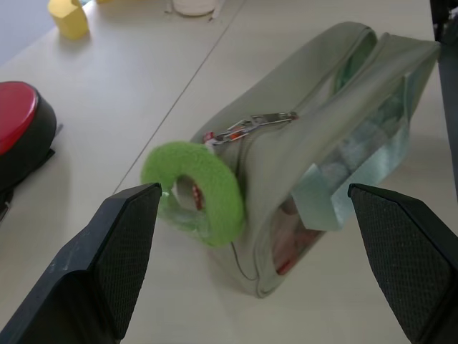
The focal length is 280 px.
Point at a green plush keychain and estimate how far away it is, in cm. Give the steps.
Location: (218, 223)
Edges: (146, 160), (243, 217)
Size in pixels = sqrt((243 - 146)^2 + (217 - 160)^2) = 113 px
True size ≈ 6.9 cm
Depth = focal length * true size / size in pixels = 280 * 6.9 / 113 = 17.1 cm
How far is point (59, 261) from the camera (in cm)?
5.9
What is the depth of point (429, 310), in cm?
6.4
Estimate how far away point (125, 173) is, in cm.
36.5
